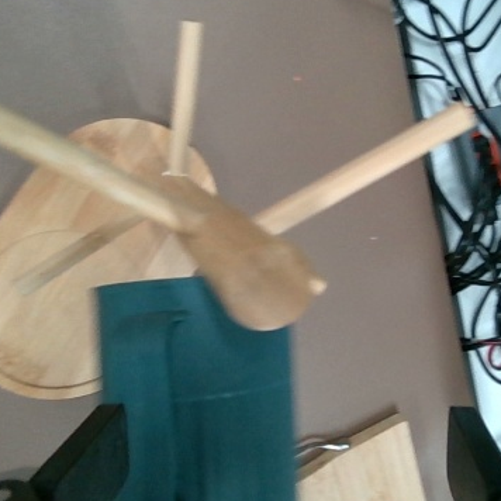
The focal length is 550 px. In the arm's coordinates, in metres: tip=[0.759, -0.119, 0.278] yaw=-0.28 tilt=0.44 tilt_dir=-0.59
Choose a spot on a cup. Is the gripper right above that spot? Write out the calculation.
Cup: at (197, 417)
Spot straight below the gripper: (273, 418)
Offset right in the picture ≈ -0.024 m
Offset up in the picture ≈ 0.007 m
Picture right, in the arm's axes = (cos(yaw), sin(yaw)) = (cos(-0.28), sin(-0.28)) = (0.961, -0.276)
Picture up, in the arm's axes = (-sin(yaw), cos(yaw)) = (0.276, 0.961)
Move = offset right × picture right + offset up × picture up = -0.024 × (0.961, -0.276) + 0.007 × (0.276, 0.961) = (-0.021, 0.013) m
Target = tip + move = (0.759, -0.119) + (-0.021, 0.013) = (0.738, -0.106) m
Length of the move = √((-0.021)² + 0.013²) = 0.025 m
Lined up (within 0.02 m)? 0.025 ≥ 0.02, so no
